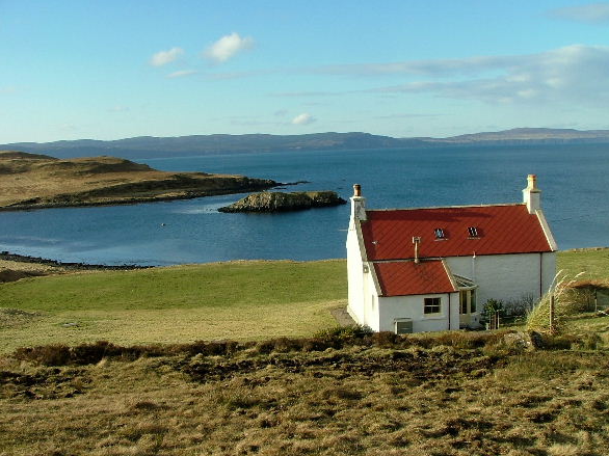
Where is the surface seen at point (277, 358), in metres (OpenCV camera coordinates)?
(-1.01, 5.00, 24.33)

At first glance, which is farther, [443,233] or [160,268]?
[160,268]

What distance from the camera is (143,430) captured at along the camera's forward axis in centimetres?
1620

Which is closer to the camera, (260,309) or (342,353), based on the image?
(342,353)

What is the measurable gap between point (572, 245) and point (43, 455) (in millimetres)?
69444

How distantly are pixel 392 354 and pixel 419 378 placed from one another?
11.7 feet

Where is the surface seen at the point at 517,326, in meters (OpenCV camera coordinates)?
(10.25, 4.76, 30.59)

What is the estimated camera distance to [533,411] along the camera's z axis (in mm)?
16837

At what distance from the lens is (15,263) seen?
76.3m

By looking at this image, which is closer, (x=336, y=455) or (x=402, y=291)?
(x=336, y=455)

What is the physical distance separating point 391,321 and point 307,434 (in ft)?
50.6

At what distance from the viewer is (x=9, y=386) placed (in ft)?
69.7

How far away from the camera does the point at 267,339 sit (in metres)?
27.7

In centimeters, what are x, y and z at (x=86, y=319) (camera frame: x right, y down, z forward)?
(-1230, 517, 3622)

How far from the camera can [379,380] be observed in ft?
67.4

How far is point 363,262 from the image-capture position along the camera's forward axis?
32762 millimetres

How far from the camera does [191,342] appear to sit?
2783cm

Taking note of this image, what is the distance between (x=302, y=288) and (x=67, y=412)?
27866 millimetres

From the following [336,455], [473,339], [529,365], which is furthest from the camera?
[473,339]

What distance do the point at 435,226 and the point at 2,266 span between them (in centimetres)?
5365

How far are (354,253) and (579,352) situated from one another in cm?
1441

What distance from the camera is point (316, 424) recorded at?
16.5 metres

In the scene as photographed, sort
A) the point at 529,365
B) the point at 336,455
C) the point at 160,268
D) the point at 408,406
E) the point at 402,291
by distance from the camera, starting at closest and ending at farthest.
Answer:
the point at 336,455, the point at 408,406, the point at 529,365, the point at 402,291, the point at 160,268
